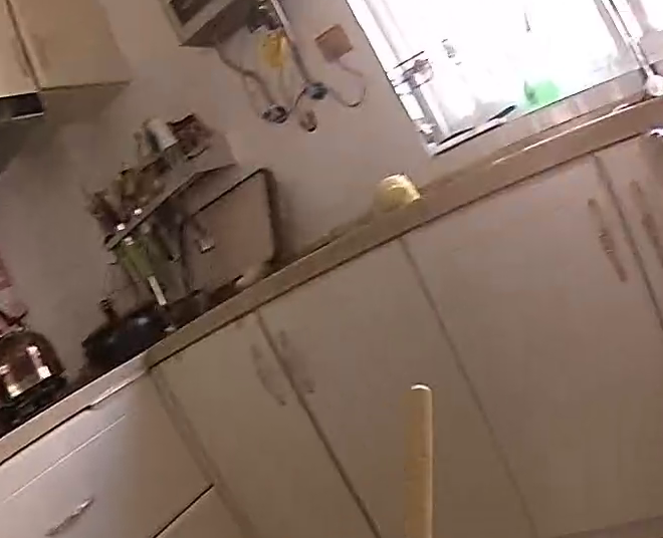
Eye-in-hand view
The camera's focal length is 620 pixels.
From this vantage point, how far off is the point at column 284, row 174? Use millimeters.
1845 millimeters

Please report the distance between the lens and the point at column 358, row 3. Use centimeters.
164.6 centimeters

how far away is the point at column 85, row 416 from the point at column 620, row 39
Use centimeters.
156.2 centimeters

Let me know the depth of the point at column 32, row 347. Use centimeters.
149.6 centimeters

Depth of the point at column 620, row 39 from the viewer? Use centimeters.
137.2 centimeters

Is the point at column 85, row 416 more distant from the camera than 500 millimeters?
yes

